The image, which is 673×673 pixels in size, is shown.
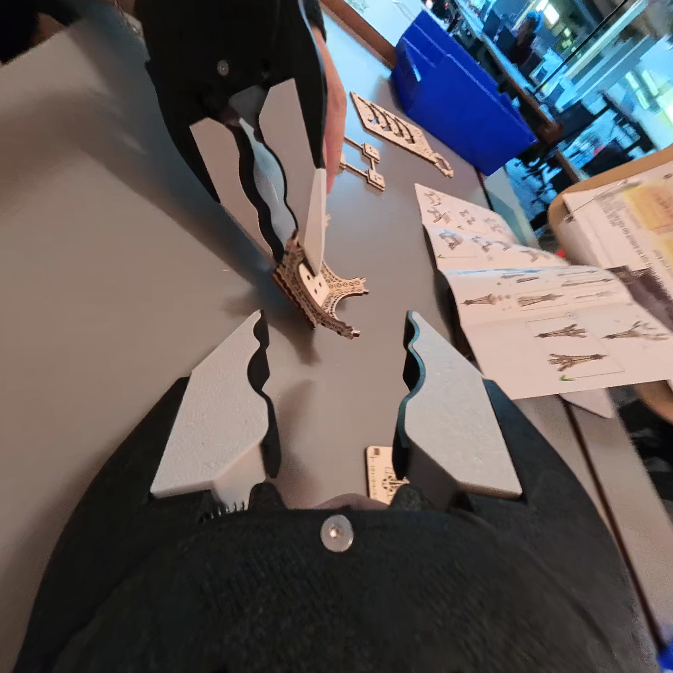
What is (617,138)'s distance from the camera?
11.521ft

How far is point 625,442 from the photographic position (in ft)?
1.363

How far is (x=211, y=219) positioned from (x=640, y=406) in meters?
2.196

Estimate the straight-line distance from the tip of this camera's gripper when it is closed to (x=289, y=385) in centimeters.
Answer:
6.2

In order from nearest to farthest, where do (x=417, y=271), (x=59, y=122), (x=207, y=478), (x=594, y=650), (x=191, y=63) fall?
(x=594, y=650), (x=207, y=478), (x=191, y=63), (x=59, y=122), (x=417, y=271)

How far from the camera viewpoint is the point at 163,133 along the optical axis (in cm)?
21.5

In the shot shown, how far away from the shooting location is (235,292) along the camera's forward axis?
19.0 cm

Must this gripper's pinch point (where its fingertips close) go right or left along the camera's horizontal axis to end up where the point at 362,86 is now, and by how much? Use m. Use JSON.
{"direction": "right", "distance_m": 0.045}

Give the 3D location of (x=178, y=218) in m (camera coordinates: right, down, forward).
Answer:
(-0.107, -0.079, 0.191)

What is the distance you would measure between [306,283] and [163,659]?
0.161m

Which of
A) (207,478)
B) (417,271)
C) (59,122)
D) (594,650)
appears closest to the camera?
(594,650)

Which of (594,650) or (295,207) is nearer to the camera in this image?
(594,650)

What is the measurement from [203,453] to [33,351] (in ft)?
0.390

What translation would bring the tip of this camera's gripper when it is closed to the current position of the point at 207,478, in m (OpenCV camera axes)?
(-0.028, 0.046, -0.091)

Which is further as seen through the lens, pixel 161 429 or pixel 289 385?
pixel 289 385

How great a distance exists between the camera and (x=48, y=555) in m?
0.103

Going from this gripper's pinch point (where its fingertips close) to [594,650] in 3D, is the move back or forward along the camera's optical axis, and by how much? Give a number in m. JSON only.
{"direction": "back", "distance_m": 0.114}

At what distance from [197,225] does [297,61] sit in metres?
0.113

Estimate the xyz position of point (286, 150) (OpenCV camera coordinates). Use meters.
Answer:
(-0.027, -0.102, 0.155)

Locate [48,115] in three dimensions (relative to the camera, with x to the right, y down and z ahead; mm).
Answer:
(-177, -136, 174)

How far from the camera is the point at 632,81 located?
4308 millimetres

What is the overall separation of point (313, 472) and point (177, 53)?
9.12 inches

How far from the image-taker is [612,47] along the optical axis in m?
4.331

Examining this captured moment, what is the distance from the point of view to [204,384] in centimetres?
8.6

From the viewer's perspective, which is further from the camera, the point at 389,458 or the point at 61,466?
the point at 389,458

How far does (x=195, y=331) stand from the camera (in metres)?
0.165

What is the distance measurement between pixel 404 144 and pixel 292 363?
0.450 m
